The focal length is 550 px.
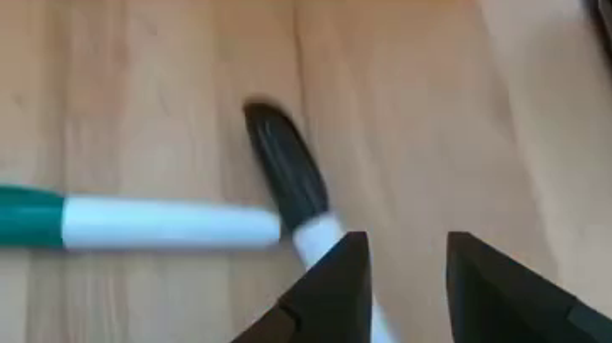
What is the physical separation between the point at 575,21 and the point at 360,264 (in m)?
0.152

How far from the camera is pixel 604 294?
15.3cm

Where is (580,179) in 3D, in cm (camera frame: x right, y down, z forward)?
(8.7, 0.3, 16.6)

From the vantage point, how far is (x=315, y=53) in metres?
0.170

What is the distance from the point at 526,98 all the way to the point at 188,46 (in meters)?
0.109

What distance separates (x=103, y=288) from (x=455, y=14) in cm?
13.8

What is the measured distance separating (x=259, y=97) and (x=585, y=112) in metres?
0.109

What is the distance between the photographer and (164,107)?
0.156 metres

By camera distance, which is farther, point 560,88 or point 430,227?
point 560,88

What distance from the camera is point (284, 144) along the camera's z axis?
0.479ft

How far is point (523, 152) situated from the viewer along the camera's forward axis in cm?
16.6

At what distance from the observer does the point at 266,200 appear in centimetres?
14.9

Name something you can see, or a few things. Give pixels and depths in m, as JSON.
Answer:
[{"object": "black-capped marker", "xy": [291, 171], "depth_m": 0.142}, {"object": "green-capped marker", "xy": [76, 218], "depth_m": 0.130}]

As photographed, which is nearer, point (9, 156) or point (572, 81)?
point (9, 156)

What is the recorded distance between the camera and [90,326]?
133 mm

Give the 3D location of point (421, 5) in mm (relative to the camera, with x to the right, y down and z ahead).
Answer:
(40, -56, 182)

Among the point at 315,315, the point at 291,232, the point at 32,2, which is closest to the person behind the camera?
the point at 315,315

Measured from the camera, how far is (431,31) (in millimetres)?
179
